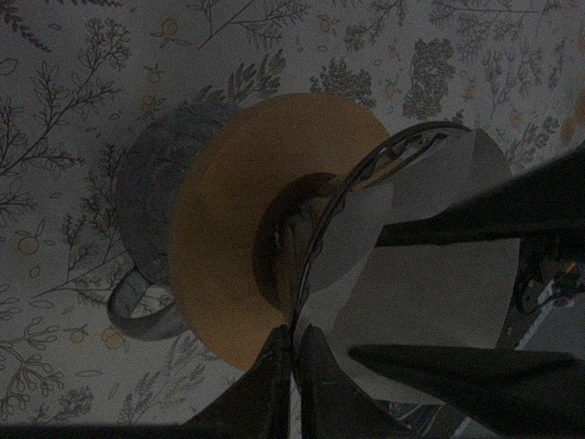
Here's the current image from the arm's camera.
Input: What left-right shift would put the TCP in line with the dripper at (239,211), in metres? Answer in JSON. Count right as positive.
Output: {"right_m": -0.021}
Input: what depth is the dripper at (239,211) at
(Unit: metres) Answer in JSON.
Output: {"estimate_m": 0.180}
